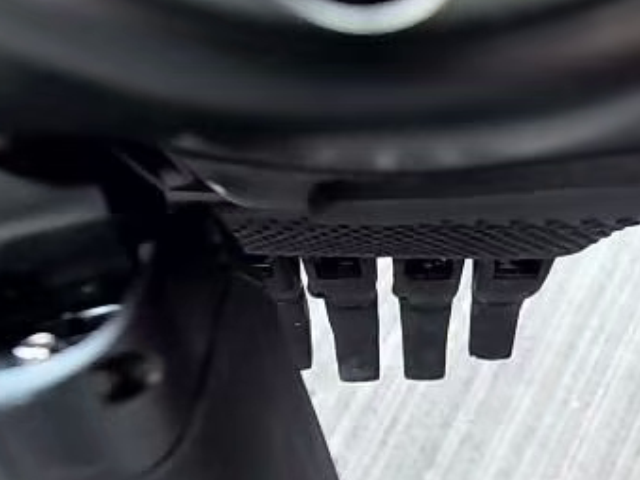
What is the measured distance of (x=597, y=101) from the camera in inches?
2.22

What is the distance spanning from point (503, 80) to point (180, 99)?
0.099 feet

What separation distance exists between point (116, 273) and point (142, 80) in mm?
18

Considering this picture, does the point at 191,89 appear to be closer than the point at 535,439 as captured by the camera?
Yes

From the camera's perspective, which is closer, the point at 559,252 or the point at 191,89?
the point at 191,89

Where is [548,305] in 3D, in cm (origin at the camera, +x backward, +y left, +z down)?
(-57.4, -24.2, 6.8)

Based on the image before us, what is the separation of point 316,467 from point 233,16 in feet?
0.182

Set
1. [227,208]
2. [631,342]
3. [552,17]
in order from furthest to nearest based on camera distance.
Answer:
[631,342] → [227,208] → [552,17]

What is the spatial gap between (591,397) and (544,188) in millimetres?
544

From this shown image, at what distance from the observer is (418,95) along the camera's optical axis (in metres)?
0.055

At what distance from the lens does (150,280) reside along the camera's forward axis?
5.9 cm

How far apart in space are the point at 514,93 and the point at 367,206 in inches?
0.96

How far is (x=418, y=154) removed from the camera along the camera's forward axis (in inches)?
2.42

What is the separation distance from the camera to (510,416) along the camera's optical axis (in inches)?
21.62

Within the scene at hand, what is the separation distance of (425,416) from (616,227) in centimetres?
54.3

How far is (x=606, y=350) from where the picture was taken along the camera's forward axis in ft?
1.759

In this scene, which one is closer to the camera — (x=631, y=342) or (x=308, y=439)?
(x=308, y=439)

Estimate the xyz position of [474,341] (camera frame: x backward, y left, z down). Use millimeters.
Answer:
(-154, -43, 28)

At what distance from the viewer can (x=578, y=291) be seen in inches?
22.29

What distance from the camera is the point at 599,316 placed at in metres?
0.550

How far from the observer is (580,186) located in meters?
0.068

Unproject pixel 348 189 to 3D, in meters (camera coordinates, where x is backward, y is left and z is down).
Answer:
(-0.070, -0.004, -0.006)

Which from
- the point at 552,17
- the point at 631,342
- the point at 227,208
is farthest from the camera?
the point at 631,342
